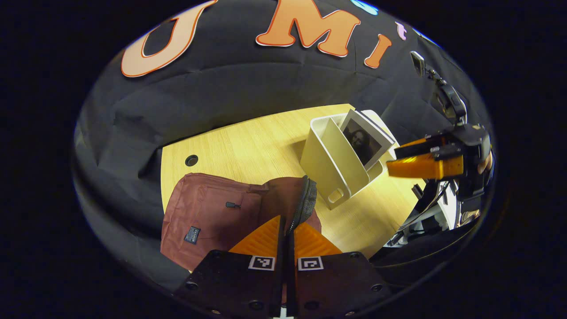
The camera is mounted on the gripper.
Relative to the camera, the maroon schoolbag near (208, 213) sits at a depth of 29 cm.
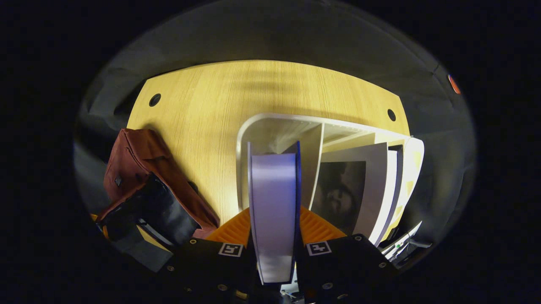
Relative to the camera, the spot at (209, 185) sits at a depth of 29 cm.
